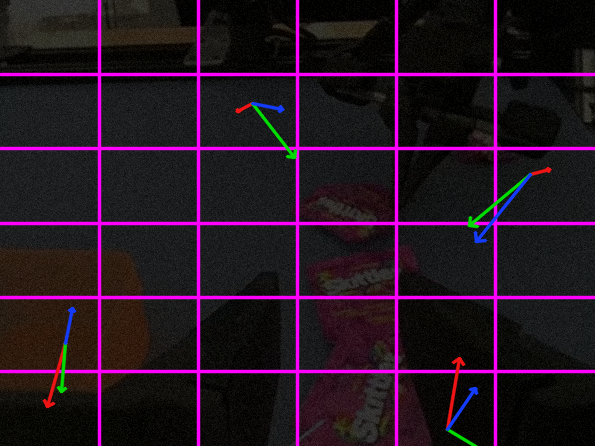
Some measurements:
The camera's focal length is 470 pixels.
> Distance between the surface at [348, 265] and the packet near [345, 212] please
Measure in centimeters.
5.7 cm
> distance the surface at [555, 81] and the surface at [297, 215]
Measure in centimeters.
36.1 cm
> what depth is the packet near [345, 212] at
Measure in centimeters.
38.7 cm
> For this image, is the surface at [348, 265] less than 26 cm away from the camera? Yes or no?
no
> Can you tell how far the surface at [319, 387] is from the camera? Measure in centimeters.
28.0 cm
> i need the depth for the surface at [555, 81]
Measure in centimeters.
53.3 cm
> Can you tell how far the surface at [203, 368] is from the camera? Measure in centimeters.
6.4 cm
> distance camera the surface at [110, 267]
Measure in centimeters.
28.5 cm
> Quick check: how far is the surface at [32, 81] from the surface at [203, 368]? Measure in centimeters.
66.7 cm
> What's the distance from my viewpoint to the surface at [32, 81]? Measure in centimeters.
60.4 cm
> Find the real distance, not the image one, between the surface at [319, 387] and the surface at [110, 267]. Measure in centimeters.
14.5 cm
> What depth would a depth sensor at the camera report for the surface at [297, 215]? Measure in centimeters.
39.5 cm
